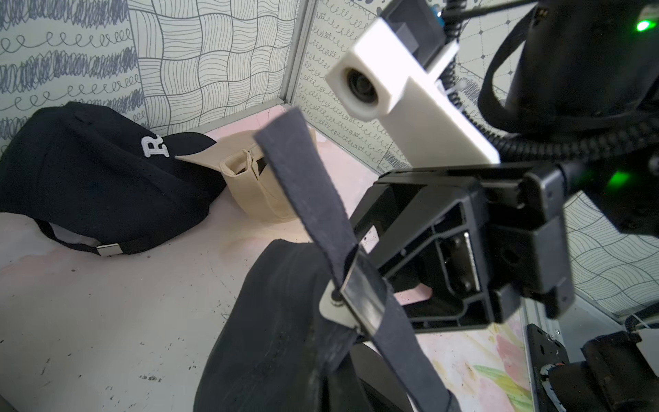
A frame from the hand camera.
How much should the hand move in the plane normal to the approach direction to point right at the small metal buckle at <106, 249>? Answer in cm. You'd move 24.6 cm to the left and 7.6 cm down.
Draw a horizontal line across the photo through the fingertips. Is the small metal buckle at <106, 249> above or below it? The small metal buckle at <106, 249> appears above the fingertips in the photo.
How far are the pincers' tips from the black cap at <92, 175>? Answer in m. Estimated at 0.305 m.
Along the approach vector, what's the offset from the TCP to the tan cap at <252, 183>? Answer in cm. Something like 19.0 cm.
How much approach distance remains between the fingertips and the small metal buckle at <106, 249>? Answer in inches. About 5.8 in.
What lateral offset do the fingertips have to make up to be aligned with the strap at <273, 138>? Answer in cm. Probably 1.1 cm to the left.
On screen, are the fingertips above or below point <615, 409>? The fingertips appear above point <615, 409> in the shot.
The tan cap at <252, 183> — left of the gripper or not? Yes
